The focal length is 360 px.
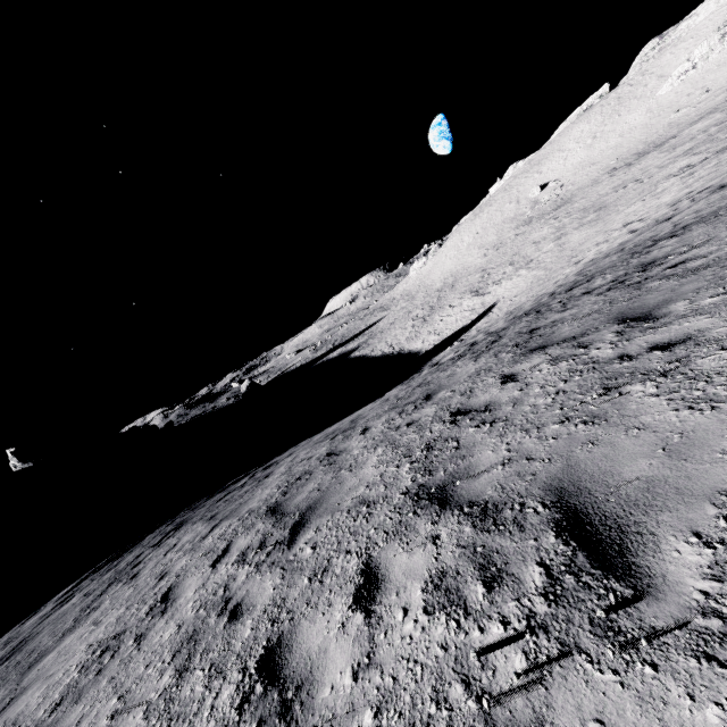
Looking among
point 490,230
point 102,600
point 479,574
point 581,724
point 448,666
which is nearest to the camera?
point 581,724

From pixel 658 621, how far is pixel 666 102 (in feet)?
226

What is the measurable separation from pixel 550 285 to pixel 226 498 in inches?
811

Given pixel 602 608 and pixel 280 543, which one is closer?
pixel 602 608

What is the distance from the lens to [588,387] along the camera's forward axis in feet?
14.0

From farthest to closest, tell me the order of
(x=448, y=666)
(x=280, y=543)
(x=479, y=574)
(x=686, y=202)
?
(x=686, y=202) → (x=280, y=543) → (x=479, y=574) → (x=448, y=666)

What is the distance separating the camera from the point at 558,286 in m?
16.3

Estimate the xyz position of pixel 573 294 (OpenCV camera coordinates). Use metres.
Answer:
(6.03, -1.98, 10.46)

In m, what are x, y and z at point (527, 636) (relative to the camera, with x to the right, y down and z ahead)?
(0.95, 1.59, 2.11)

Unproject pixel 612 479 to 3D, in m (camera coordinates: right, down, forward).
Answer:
(1.89, 0.88, 2.76)

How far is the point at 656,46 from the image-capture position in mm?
59344

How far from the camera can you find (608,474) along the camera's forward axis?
284 cm

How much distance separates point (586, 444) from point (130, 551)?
15.7 meters

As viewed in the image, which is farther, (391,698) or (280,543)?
(280,543)

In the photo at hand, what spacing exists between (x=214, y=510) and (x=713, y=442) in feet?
38.4

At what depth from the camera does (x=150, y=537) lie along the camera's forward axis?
13.4 meters

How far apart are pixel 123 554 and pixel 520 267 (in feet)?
130

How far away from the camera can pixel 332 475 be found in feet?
23.2

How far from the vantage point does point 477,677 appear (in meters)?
2.08

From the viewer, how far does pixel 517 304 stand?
25.8 metres

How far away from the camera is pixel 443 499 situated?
12.7ft

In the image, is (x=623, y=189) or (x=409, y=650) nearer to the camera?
(x=409, y=650)

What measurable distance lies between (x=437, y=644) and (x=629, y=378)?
330 cm
